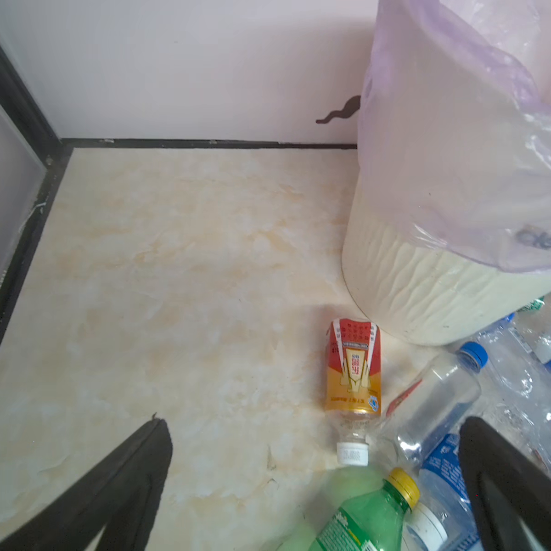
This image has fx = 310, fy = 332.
Should the hand be moved left or right to match up with the orange-labelled bottle at (352,372)?
Answer:
Right.
What's the depth of the orange-labelled bottle at (352,372) in this frame?
Answer:
About 0.316 m.
